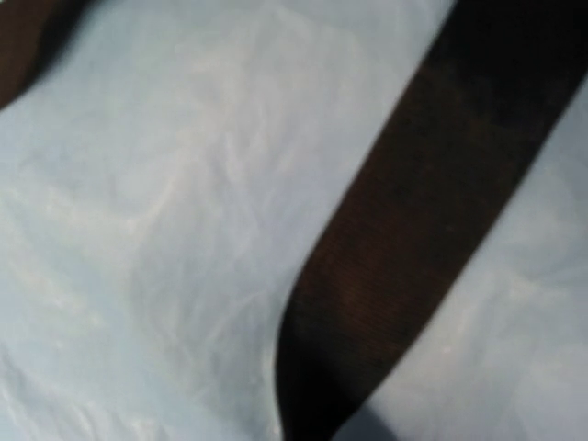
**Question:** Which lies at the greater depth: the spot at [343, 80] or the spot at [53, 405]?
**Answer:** the spot at [53, 405]

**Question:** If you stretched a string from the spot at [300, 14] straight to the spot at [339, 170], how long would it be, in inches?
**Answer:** 1.1 inches

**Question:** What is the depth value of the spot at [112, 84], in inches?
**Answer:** 3.4 inches

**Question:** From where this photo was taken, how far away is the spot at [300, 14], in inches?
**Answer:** 3.0 inches

